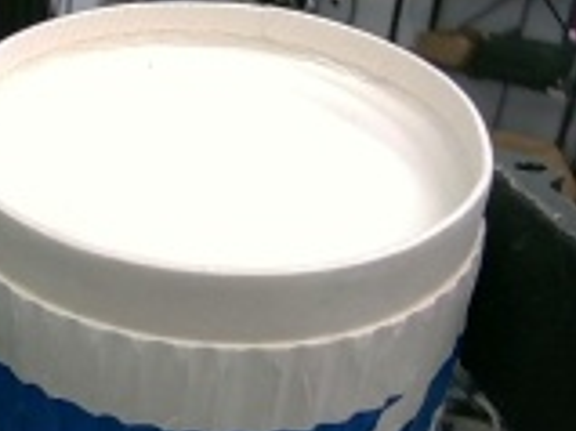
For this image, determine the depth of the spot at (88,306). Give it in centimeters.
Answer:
It's roughly 6.7 centimeters from the lens.
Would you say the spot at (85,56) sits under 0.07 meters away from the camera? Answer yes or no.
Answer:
no
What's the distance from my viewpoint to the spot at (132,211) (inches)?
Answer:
Depth: 3.0 inches.
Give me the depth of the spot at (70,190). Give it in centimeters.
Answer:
Depth: 7.8 centimeters.
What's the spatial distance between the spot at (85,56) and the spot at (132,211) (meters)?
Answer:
Roughly 0.032 meters in a straight line.
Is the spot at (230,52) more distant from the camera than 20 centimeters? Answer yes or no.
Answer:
no
